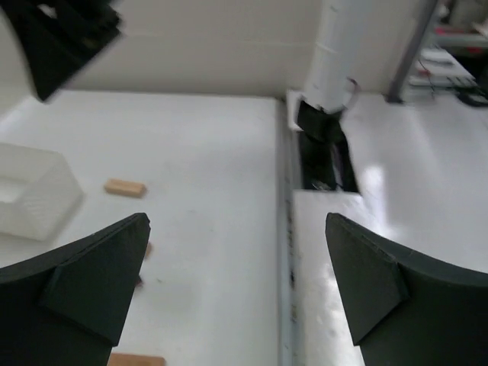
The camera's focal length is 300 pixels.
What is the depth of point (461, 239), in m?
0.516
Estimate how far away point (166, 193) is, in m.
0.571
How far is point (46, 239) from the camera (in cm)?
49.1
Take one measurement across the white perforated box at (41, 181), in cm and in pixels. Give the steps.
Physical size: about 15.7 cm
Opposite edges: (41, 150), (41, 239)
Size in pixels = 239 - 150 = 89 px
